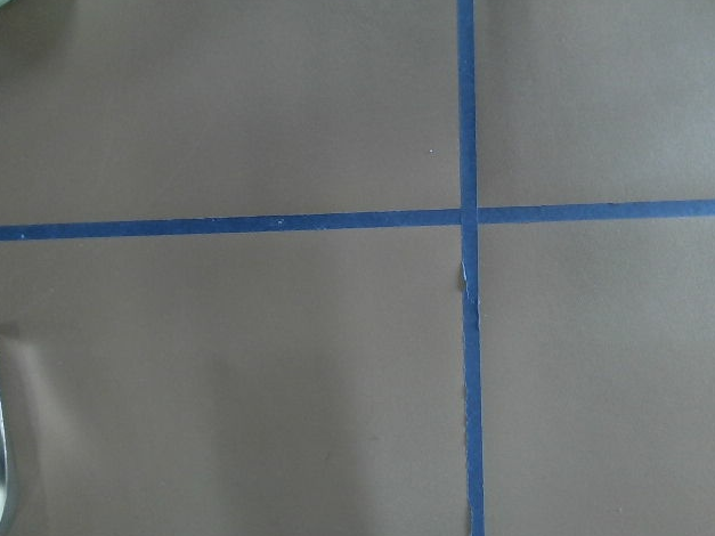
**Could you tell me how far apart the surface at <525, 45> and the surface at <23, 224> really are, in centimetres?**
About 33.8 cm

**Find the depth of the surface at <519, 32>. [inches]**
About 12.7 in

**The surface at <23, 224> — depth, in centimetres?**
About 34.2 cm

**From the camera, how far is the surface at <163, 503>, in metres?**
About 0.344 m

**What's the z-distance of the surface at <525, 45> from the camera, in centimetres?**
About 32.2 cm

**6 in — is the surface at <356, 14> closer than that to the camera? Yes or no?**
No

